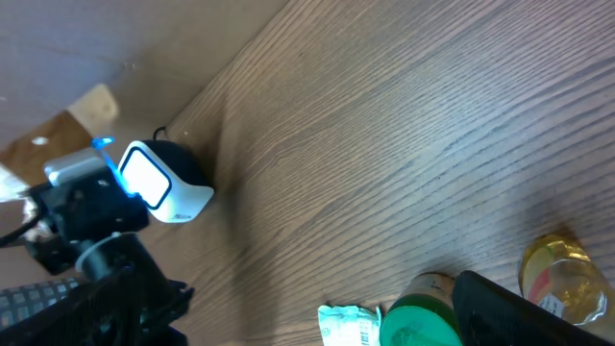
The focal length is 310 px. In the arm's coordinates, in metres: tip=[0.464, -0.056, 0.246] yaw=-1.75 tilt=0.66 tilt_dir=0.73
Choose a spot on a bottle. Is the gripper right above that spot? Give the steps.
Bottle: pixel (564, 284)
Spot straight below the gripper: (439, 199)
Error right in the picture ≈ 0.088 m
Error up in the picture ≈ -0.042 m
Picture right, in the arm's axes = (cos(yaw), sin(yaw)) = (cos(-1.75), sin(-1.75)) = (-0.178, -0.984)
Picture up, in the arm's axes = (-sin(yaw), cos(yaw)) = (0.984, -0.178)
Move = error right · picture right + error up · picture up = 0.088 · (-0.178, -0.984) + (-0.042) · (0.984, -0.178) = (-0.057, -0.079) m
Goal = tip + move = (0.464, -0.056) + (-0.057, -0.079) = (0.407, -0.135) m
Distance to move = √((-0.057)² + (-0.079)²) = 0.097 m
Lined up (within 0.02 m)? 0.097 ≥ 0.02, so no
